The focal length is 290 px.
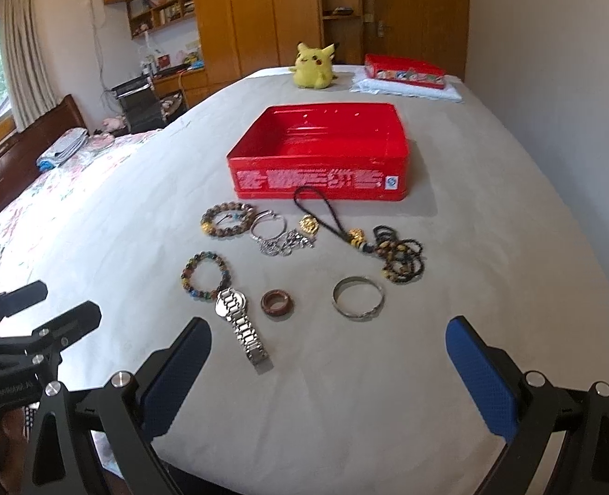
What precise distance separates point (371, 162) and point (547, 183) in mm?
372

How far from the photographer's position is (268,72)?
3.680 ft

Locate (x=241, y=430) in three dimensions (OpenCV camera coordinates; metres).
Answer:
(-0.053, 0.146, 0.190)

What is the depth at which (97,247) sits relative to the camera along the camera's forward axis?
0.374 m

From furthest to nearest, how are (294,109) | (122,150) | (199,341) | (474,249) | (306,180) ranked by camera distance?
1. (122,150)
2. (294,109)
3. (306,180)
4. (474,249)
5. (199,341)

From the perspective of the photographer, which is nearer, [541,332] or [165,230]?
[541,332]

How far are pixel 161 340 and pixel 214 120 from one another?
624 mm

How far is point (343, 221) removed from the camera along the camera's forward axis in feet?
1.147

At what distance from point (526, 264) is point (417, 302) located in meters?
0.158

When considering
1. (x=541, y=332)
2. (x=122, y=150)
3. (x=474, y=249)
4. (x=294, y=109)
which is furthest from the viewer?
(x=122, y=150)

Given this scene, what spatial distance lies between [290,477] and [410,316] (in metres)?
0.176

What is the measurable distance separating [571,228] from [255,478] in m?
0.508

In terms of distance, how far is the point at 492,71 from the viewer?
146.8 centimetres

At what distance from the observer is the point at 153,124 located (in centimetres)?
212.0

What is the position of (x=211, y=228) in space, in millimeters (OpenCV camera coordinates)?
(-120, -24, 354)

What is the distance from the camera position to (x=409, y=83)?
75.5cm

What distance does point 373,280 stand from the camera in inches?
10.89

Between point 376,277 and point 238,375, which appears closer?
point 238,375

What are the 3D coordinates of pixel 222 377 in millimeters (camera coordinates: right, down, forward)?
(-74, 114, 225)

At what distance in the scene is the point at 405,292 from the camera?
0.868ft

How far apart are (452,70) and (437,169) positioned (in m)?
2.663

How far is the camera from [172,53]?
2507 mm

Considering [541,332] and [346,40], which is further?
[346,40]
